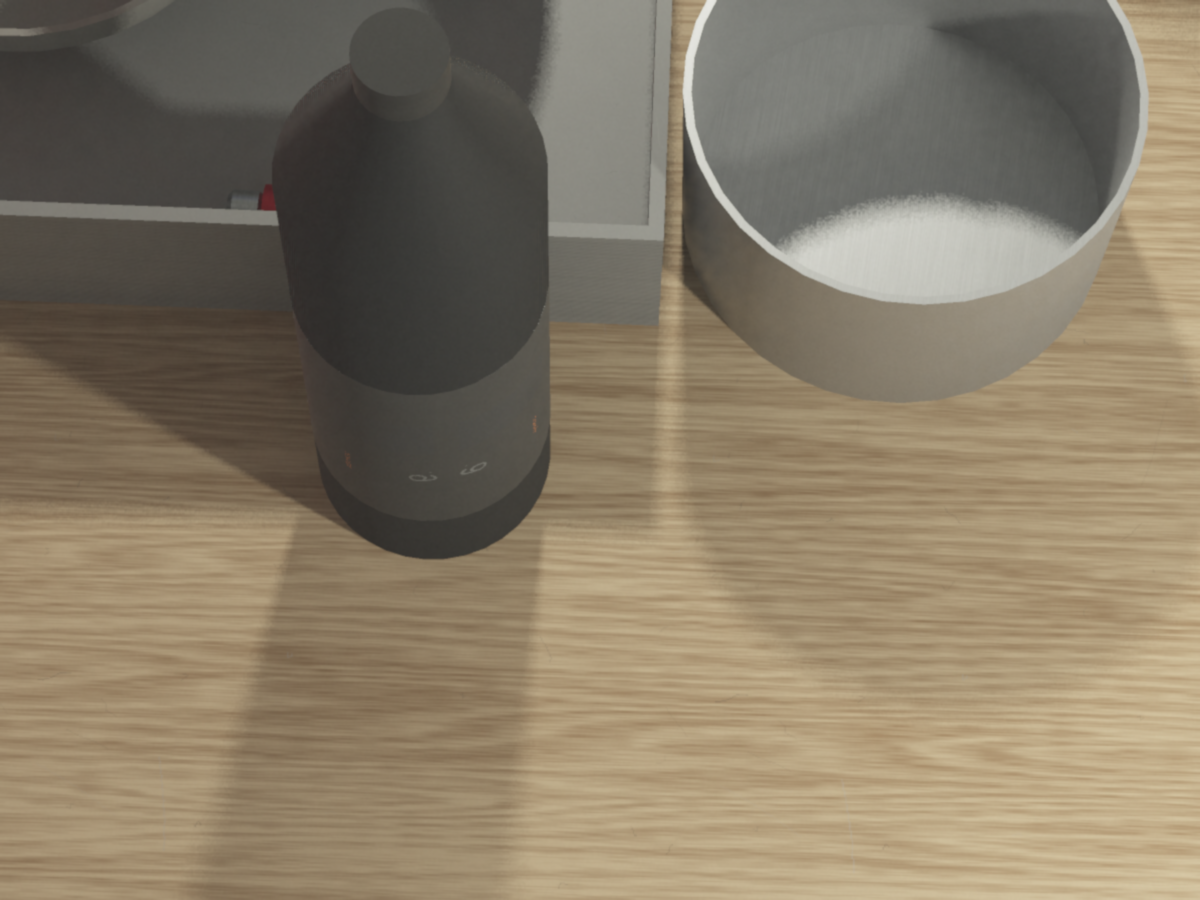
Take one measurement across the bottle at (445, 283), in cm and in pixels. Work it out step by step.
True span ≈ 8.6 cm
Edge pixels: (289, 285), (548, 282)
Span in pixels = √((548 − 289)² + (285 − 282)²) = 259 px
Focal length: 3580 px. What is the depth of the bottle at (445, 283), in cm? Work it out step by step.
Depth = focal length × true span ÷ span in pixels = 3580 × 8.6 ÷ 259 = 118.9 cm
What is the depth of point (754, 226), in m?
1.385
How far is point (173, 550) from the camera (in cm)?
133.6
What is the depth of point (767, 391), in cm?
136.3
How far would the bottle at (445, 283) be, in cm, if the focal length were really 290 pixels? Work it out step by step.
Depth = focal length × true span ÷ span in pixels = 290 × 8.6 ÷ 259 = 9.6 cm
